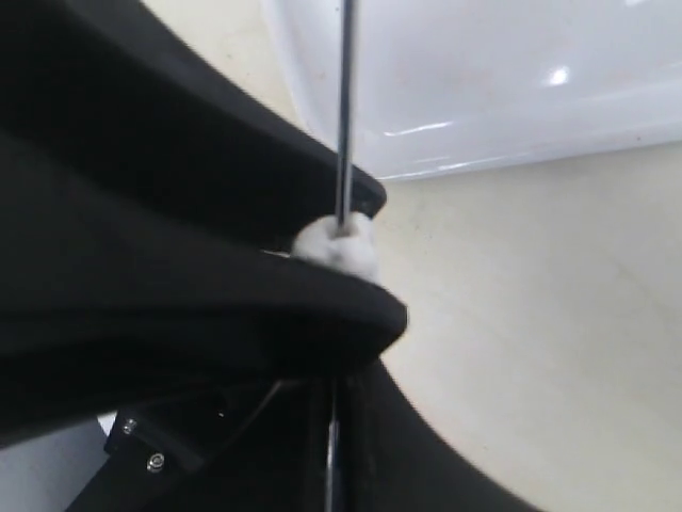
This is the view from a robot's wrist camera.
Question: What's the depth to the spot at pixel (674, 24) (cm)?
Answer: 14.9

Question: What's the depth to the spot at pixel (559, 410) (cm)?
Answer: 23.3

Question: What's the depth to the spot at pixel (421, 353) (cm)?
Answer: 24.7

